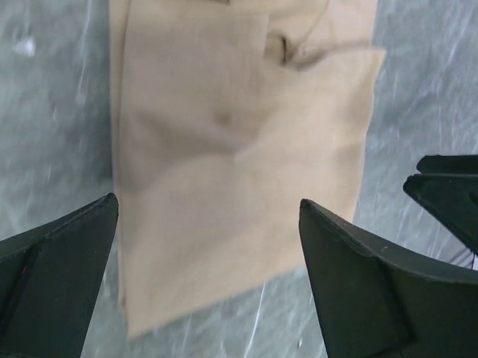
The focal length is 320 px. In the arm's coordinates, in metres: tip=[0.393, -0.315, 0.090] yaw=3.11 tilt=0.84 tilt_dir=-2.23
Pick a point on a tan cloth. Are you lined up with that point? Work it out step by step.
Tan cloth: pixel (243, 103)
Spot straight below the gripper: (150, 171)
Gap right in the picture ≈ 0.073 m
Gap up in the picture ≈ 0.044 m
Picture right, in the arm's axes = (cos(yaw), sin(yaw)) = (cos(3.11), sin(3.11)) = (-1.000, 0.032)
Picture up, in the arm's axes = (-sin(yaw), cos(yaw)) = (-0.032, -1.000)
Move = gap right * picture right + gap up * picture up = 0.073 * (-1.000, 0.032) + 0.044 * (-0.032, -1.000) = (-0.074, -0.042) m
Target = tip + move = (0.393, -0.315) + (-0.074, -0.042) = (0.319, -0.357) m
Length of the move = sqrt((-0.074)^2 + (-0.042)^2) = 0.085 m
Lined up (within 0.02 m)? 0.085 >= 0.02, so no
